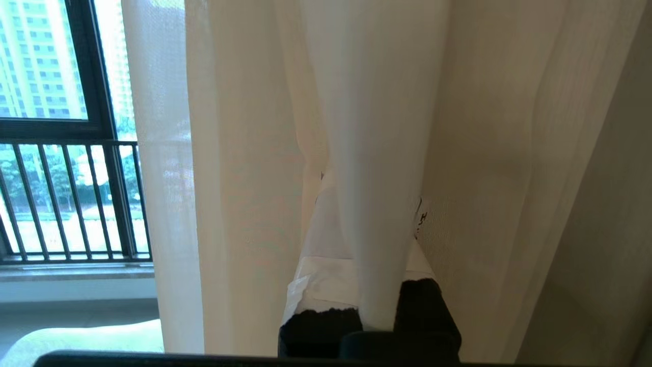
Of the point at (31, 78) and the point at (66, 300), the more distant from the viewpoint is the point at (66, 300).
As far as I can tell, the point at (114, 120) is 1.82 m from the camera.
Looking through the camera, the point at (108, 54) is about 1.69 m away.
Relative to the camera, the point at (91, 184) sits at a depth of 1.94 m.
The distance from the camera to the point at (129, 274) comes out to 2.06 m.
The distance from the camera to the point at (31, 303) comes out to 2.01 m.
